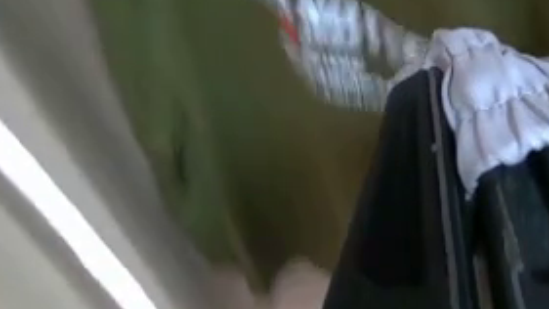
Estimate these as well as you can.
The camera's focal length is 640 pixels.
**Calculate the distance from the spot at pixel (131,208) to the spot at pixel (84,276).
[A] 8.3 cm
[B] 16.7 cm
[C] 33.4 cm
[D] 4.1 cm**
A

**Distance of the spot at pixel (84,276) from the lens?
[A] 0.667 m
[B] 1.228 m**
A

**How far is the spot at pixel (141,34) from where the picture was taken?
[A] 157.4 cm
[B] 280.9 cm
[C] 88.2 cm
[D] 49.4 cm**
D

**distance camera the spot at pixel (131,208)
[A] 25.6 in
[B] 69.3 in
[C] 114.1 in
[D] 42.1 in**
A

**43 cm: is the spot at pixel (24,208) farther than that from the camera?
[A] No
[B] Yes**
B

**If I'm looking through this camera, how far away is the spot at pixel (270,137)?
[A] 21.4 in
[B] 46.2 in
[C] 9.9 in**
A

